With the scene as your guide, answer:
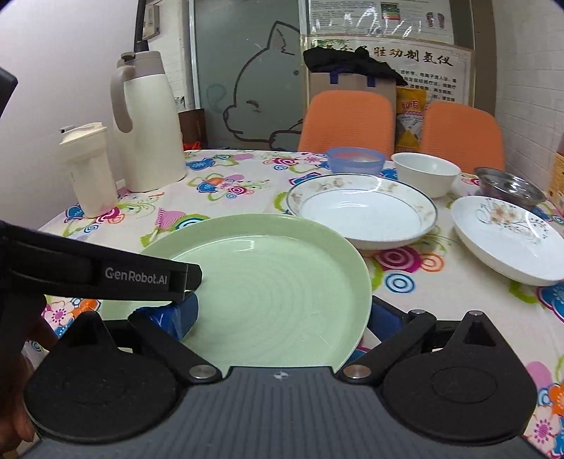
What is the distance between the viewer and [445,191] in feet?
1.098

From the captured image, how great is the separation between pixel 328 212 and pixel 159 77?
1.199 ft

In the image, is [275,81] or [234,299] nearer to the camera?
[234,299]

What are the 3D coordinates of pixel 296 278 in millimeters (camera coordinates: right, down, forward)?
(9, 29, 163)

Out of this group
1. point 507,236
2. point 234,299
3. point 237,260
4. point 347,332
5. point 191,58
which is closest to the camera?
point 347,332

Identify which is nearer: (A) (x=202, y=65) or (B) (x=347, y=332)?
(B) (x=347, y=332)

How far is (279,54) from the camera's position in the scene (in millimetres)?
1285

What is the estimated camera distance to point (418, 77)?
1.058 meters

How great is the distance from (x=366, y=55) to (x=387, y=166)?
0.941 meters

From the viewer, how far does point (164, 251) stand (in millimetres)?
179

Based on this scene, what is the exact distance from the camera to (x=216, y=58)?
4.626 feet

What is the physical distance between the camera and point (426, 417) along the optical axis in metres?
0.036

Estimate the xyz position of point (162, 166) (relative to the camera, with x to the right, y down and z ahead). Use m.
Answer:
(-0.213, -0.115, 0.424)

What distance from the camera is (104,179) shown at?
13.55 inches

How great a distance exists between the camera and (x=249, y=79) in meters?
1.430

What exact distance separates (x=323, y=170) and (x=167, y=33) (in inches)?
73.57

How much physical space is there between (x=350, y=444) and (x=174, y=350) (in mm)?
52

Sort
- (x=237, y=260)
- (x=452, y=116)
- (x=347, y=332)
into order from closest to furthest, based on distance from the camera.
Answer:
(x=347, y=332) < (x=237, y=260) < (x=452, y=116)

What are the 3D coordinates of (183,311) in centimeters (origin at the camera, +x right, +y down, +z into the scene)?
(-4.7, 3.8, 11.5)

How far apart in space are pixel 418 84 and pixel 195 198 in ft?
4.263

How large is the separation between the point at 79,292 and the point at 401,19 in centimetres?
155.0

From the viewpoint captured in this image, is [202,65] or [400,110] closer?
[400,110]

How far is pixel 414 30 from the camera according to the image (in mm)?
926
